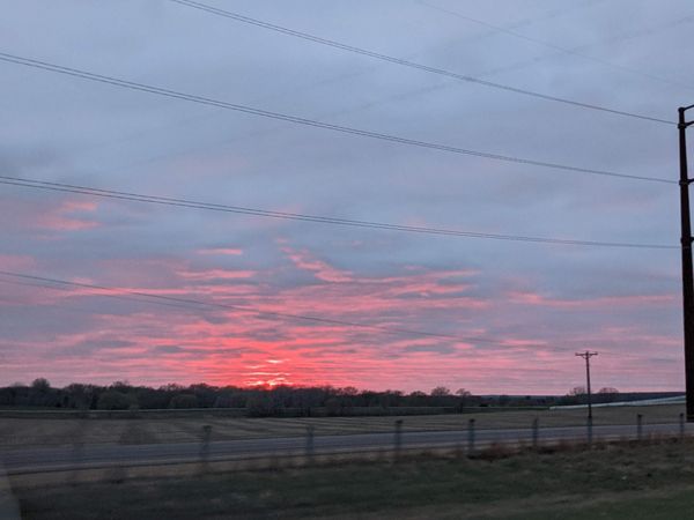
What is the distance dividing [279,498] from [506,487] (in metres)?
5.86

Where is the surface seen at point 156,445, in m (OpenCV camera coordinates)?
(-7.31, 7.13, 34.78)

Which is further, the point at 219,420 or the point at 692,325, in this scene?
the point at 219,420

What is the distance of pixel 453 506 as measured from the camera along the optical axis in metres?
17.6

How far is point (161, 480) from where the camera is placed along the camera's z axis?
63.9 feet

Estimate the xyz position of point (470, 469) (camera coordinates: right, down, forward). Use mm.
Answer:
(3159, 5383, 23219)

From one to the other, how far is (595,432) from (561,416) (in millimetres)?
39128

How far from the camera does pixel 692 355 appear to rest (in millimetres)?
32875

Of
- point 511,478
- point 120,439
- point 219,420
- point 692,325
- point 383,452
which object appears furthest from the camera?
point 219,420

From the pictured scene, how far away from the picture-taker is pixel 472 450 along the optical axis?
28.0 m

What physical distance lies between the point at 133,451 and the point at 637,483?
56.6 feet

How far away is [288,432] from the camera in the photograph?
155 ft

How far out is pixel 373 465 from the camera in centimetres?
2312

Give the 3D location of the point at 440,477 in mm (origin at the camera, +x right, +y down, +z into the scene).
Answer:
(2211, 5177, 21500)

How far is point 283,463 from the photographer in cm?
2283

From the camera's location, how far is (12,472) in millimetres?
23047

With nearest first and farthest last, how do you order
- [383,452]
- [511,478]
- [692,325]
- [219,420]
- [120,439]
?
1. [511,478]
2. [383,452]
3. [692,325]
4. [120,439]
5. [219,420]

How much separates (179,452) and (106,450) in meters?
3.22

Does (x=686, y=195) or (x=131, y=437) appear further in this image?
(x=131, y=437)

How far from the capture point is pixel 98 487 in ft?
58.7

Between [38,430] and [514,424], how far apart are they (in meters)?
29.1

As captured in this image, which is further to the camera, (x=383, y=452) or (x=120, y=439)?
(x=120, y=439)

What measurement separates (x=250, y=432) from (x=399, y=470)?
84.4 ft
